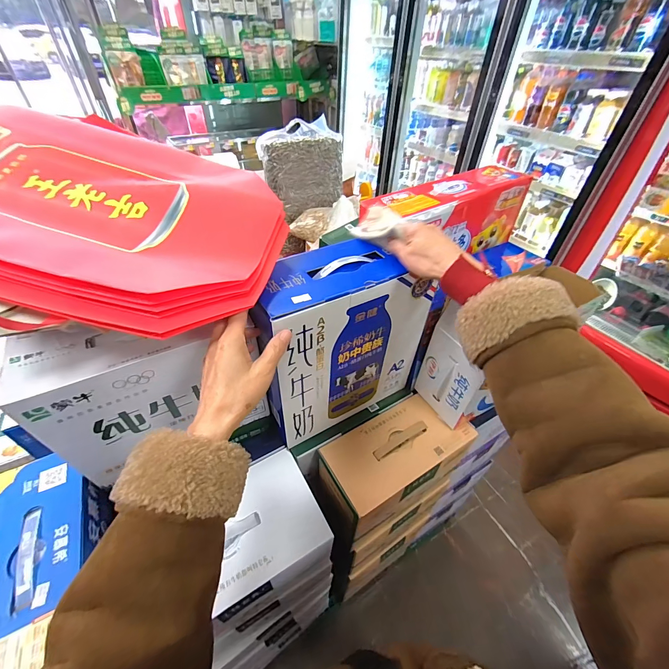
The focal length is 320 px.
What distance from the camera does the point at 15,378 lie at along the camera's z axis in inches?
13.20

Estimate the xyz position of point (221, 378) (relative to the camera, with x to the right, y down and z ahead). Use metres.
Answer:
(-0.107, 0.041, 0.302)

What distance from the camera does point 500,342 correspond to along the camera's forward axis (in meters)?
0.310

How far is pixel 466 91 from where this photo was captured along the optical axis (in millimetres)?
1553

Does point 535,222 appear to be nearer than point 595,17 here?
No

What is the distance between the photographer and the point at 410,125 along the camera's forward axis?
6.215 ft

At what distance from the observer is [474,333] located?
1.080 ft

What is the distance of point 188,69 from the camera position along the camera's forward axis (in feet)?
6.180

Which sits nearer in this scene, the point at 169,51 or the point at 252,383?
the point at 252,383

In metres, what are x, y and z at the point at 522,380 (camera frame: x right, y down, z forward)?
(0.175, 0.043, 0.297)

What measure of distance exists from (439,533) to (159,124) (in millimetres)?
2867

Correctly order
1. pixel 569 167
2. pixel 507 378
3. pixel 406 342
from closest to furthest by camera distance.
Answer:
1. pixel 507 378
2. pixel 406 342
3. pixel 569 167

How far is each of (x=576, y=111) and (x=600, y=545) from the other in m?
1.634

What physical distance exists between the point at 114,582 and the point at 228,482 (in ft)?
0.309

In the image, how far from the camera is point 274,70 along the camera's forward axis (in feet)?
7.102

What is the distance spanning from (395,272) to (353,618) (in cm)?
124.8

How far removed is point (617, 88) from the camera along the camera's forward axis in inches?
44.61

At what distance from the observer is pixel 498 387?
0.325m

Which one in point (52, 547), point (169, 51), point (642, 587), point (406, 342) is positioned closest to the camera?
point (642, 587)

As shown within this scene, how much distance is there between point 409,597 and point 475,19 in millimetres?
2344

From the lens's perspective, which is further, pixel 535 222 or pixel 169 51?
pixel 169 51

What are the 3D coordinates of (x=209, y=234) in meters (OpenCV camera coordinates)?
(-0.150, -0.120, 0.381)

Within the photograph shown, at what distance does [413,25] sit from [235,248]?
1821 mm
